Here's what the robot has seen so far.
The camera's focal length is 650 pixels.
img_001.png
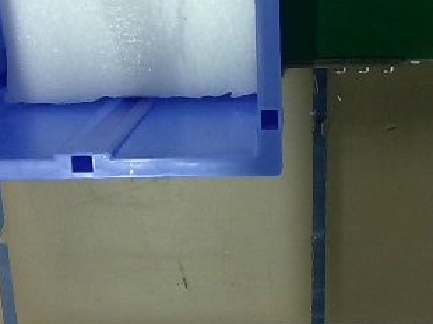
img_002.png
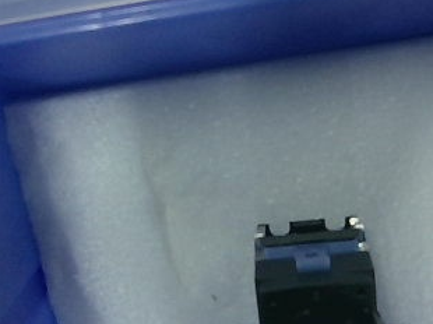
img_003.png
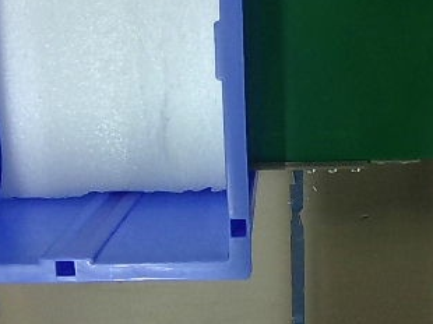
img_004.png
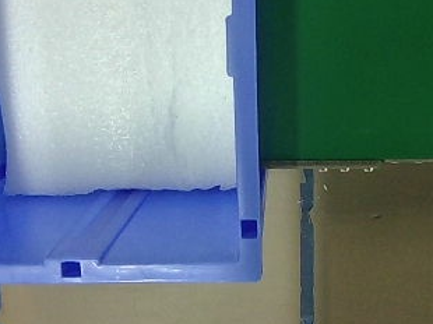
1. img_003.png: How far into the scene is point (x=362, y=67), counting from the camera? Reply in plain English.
389 mm or so.
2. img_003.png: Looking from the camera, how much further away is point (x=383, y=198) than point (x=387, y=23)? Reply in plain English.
Depth difference is 100 mm.
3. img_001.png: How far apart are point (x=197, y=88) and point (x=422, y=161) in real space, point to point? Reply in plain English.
Around 173 mm.
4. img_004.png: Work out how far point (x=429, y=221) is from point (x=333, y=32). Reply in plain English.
About 178 mm apart.
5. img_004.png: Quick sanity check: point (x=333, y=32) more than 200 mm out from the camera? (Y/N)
Y.
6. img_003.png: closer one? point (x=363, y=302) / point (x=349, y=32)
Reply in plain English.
I'd say point (x=349, y=32).
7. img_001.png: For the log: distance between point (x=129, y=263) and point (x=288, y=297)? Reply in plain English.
The distance is about 125 mm.
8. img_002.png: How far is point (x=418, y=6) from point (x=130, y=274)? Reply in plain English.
Around 114 mm.
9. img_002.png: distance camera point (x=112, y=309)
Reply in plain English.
It's about 204 mm away.
